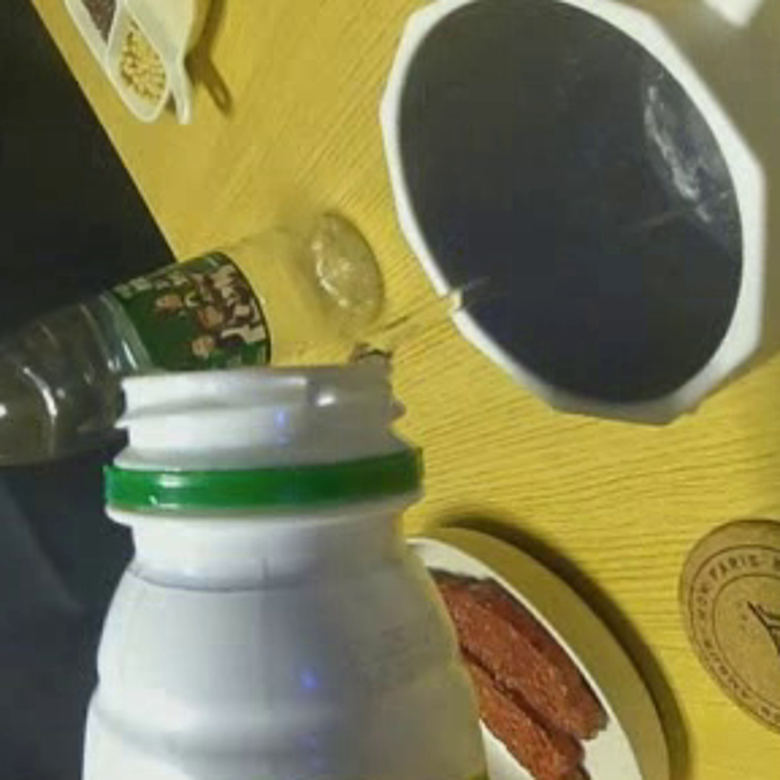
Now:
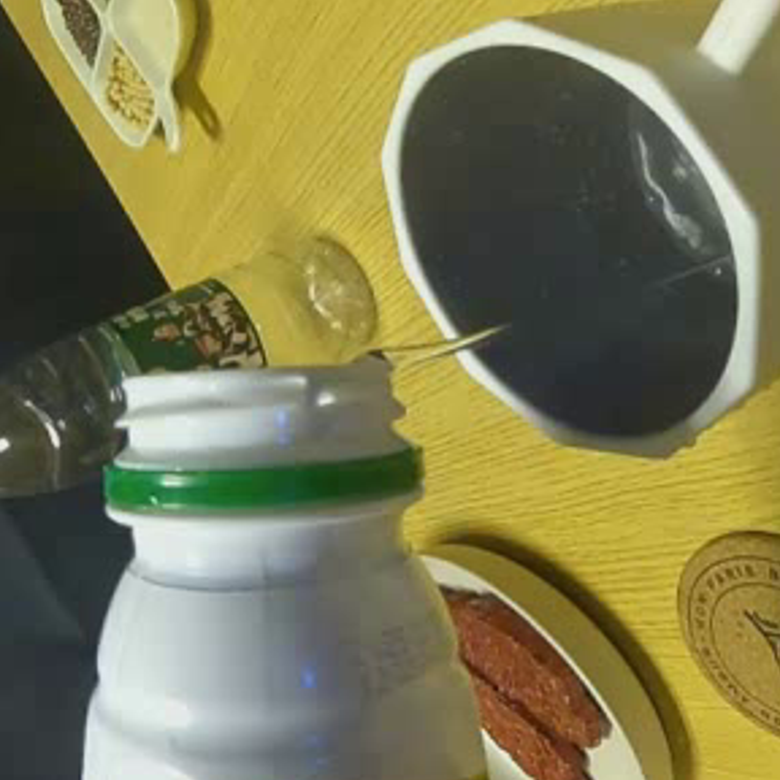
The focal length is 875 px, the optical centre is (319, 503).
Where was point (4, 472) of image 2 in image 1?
[0, 439]
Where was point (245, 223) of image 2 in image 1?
[253, 197]
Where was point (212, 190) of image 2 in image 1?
[222, 165]
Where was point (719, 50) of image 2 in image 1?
[725, 2]
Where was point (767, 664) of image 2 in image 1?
[769, 658]
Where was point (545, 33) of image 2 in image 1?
out of view
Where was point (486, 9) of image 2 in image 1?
out of view
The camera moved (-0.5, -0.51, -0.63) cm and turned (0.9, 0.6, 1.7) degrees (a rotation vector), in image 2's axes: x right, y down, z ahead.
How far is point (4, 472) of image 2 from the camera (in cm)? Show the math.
Match in image 1: (0, 439)
Lens distortion: too large to triangulate
Estimated depth: about 35.7 cm
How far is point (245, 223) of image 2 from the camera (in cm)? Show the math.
Match in image 1: (253, 197)
Lens distortion: too large to triangulate
Estimated depth: about 43.5 cm
